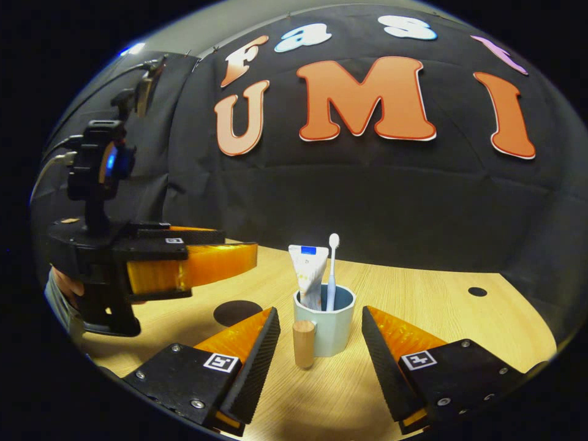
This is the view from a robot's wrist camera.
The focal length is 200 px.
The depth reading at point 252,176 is 61.0 centimetres.
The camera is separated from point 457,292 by 29.3 centimetres.
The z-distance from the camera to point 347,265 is 52.3 centimetres.
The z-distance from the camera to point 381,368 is 6.8 centimetres.
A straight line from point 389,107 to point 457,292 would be 50.6 centimetres long.
